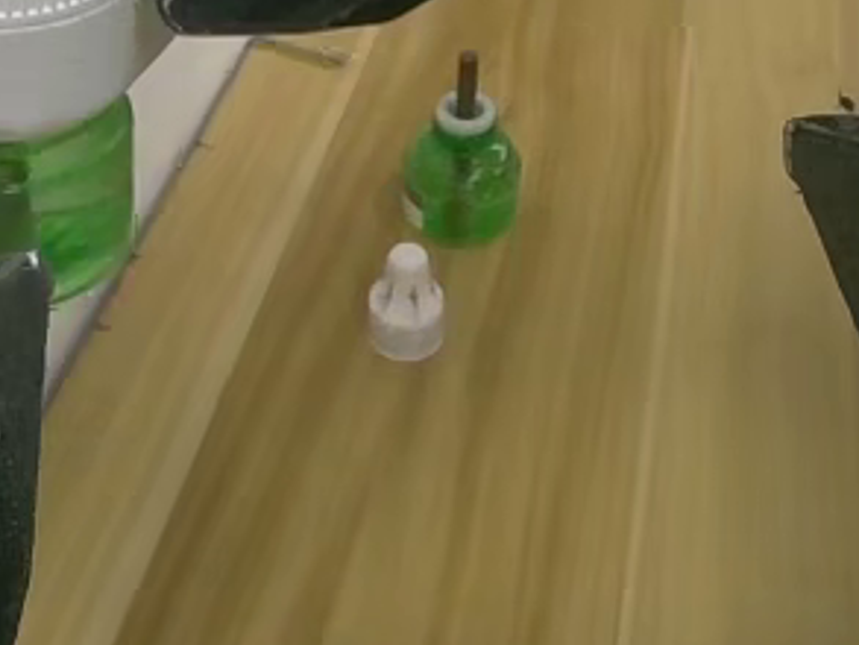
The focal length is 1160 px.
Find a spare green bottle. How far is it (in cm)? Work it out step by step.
Pixel: (461, 171)
Endpoints: (406, 149), (517, 149)
Span in pixels = 517 - 406 = 111 px
Physical span ~ 4.0 cm
Depth = focal length * physical span / span in pixels = 1160 * 4.0 / 111 = 41.8 cm
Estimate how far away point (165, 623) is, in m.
0.321
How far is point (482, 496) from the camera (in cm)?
35.4
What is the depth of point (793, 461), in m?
0.368
